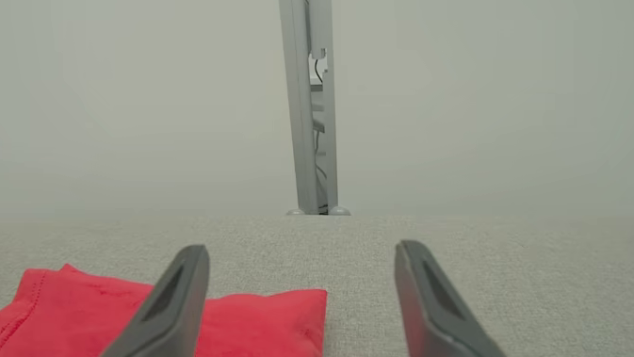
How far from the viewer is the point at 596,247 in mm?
399

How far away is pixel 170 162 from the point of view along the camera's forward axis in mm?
789

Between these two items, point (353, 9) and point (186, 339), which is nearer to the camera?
point (186, 339)

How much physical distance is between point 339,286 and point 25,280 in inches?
8.34

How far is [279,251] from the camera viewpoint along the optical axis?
1.332ft

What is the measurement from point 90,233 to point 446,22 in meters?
0.533

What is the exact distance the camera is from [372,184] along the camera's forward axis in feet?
2.531

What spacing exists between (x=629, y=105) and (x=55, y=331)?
0.745 m

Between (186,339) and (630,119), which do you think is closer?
(186,339)

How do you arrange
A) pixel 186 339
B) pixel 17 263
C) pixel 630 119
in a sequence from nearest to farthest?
1. pixel 186 339
2. pixel 17 263
3. pixel 630 119

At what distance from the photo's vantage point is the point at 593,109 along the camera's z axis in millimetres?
681

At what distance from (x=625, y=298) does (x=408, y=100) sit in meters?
0.444

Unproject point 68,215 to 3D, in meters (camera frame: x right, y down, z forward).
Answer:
(-0.468, 0.068, 0.848)

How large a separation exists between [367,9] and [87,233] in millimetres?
475

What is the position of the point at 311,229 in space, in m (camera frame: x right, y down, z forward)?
(-0.006, 0.050, 0.454)

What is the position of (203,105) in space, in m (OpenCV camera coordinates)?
(-0.183, -0.116, 0.750)

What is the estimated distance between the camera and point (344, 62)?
0.708 meters

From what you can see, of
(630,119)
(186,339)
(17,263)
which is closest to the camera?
(186,339)

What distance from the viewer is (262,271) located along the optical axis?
37.2cm

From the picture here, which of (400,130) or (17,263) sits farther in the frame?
(400,130)

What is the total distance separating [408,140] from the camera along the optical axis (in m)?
0.736

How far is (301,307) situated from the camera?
265 mm

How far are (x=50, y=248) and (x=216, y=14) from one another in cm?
42.0
